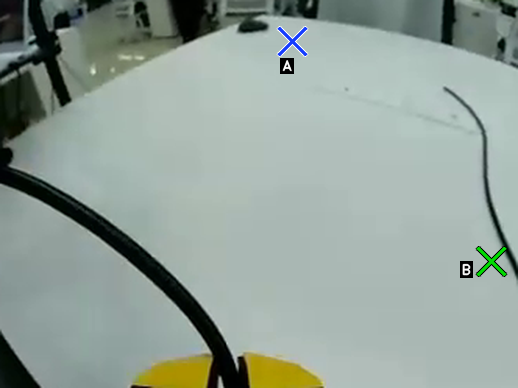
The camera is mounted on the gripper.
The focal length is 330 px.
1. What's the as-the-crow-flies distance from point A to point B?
Point B lies at a distance from point A of about 29.5 inches.
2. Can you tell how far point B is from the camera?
In this image, the depth of point B is roughly 10.5 inches.
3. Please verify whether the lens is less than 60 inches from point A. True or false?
True.
